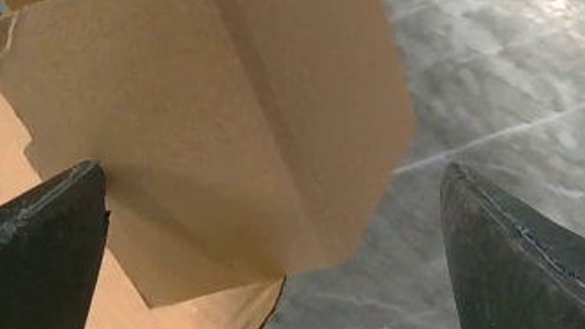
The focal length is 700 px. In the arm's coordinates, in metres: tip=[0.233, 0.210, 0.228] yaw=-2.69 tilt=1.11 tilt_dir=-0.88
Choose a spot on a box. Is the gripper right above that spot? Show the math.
Box: pixel (230, 62)
Spot straight below the gripper: (281, 180)
Gap right in the picture: about 0.000 m
Gap up in the picture: about 0.022 m
Picture right, in the arm's axes = (cos(yaw), sin(yaw)) = (cos(-2.69), sin(-2.69)) = (-0.900, -0.436)
Picture up, in the arm's axes = (-sin(yaw), cos(yaw)) = (0.436, -0.900)
Move = gap right * picture right + gap up * picture up = 0.000 * (-0.900, -0.436) + 0.022 * (0.436, -0.900) = (0.010, -0.020) m
New position = tip + move = (0.233, 0.210) + (0.010, -0.020) = (0.243, 0.190) m
Distance to move = sqrt(0.010^2 + (-0.020)^2) = 0.022 m
Lined up (within 0.02 m)? 0.022 >= 0.02, so no
